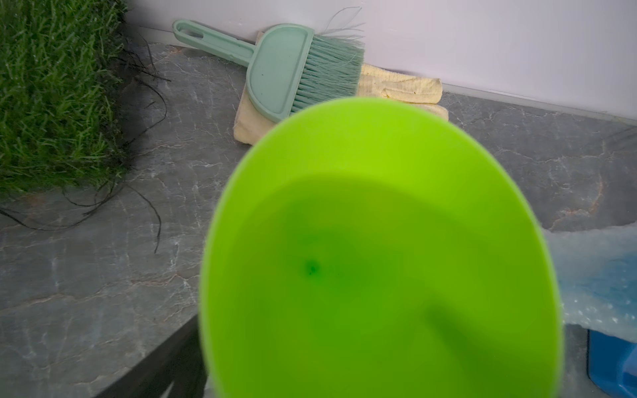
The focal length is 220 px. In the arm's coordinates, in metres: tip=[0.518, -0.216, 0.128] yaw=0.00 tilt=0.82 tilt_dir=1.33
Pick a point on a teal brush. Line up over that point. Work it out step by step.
Teal brush: pixel (283, 69)
Going straight down, the gripper lands at: (289, 298)
Error right in the image ≈ -0.019 m
Error up in the image ≈ 0.207 m
Image right, in the arm's axes = (cos(yaw), sin(yaw)) = (cos(0.00), sin(0.00)) = (1.000, 0.000)
Image up, in the arm's axes = (-sin(yaw), cos(yaw)) = (0.000, 1.000)
Move = error right · image right + error up · image up = -0.019 · (1.000, 0.000) + 0.207 · (0.000, 1.000) = (-0.019, 0.207) m
New position = tip + move = (0.518, -0.216) + (-0.019, 0.207) = (0.499, -0.009) m
Length of the move = √((-0.019)² + 0.207²) = 0.208 m
Lined up before the move (within 0.02 m)? 0.208 ≥ 0.02, so no
